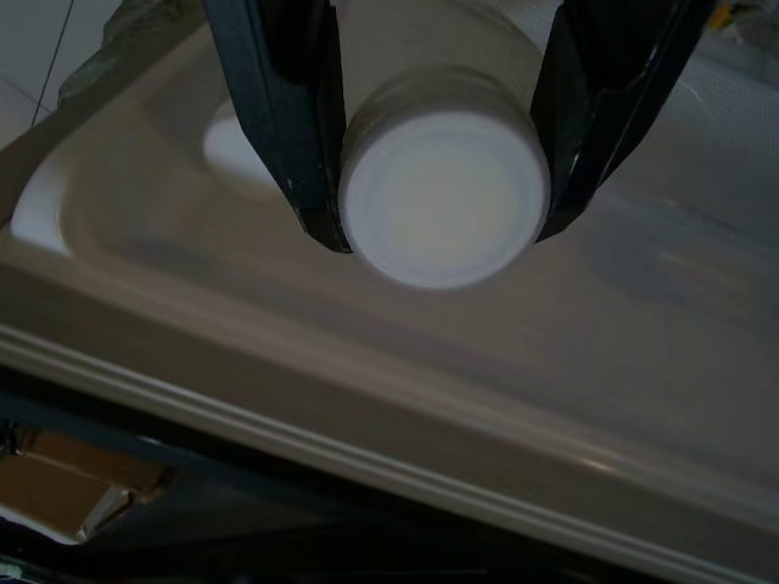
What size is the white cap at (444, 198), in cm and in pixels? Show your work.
Physical span ≈ 3.7 cm
Opposite edges: (444, 68), (444, 288)
Span in pixels = 288 - 68 = 220 px
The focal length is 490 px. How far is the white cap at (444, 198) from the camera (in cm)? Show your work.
Distance = focal length · physical span / span in pixels = 490 · 3.7 / 220 = 8.2 cm
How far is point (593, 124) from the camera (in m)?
0.07
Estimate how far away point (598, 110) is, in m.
0.07
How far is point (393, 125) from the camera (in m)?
0.07
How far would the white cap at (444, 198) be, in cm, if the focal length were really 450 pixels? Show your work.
Distance = focal length · physical span / span in pixels = 450 · 3.7 / 220 = 7.6 cm
